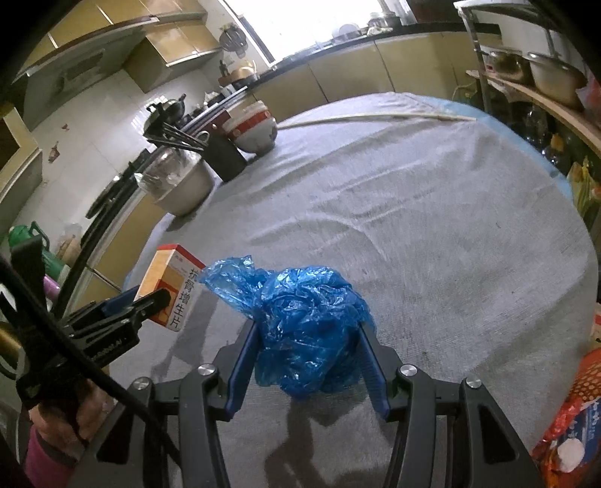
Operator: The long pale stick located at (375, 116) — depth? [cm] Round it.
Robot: 36 cm.
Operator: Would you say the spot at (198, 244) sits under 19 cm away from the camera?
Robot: No.
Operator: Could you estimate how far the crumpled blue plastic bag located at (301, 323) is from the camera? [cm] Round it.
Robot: 10 cm.
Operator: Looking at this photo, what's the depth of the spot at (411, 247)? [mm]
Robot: 181 mm.
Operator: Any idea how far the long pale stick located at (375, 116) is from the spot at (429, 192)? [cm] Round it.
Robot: 27 cm.
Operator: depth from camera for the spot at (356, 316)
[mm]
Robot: 111 mm.
